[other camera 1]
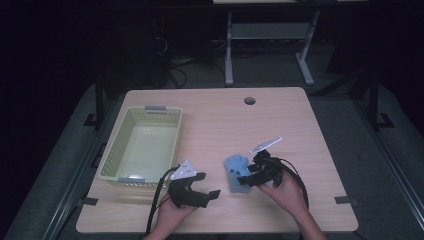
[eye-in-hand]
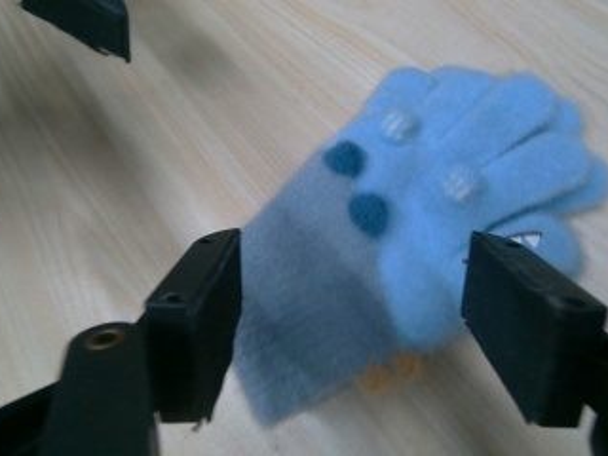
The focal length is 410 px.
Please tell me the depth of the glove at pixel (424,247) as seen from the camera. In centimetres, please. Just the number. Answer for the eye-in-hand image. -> 13.3
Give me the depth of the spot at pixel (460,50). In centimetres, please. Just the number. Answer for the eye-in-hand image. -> 16.5
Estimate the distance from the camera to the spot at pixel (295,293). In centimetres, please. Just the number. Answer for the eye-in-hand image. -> 13.5
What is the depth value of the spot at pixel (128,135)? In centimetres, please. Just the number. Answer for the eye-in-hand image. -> 20.0
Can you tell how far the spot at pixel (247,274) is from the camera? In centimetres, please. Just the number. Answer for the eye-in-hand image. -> 14.0
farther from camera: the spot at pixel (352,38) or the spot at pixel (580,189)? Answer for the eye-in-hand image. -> spot at pixel (352,38)
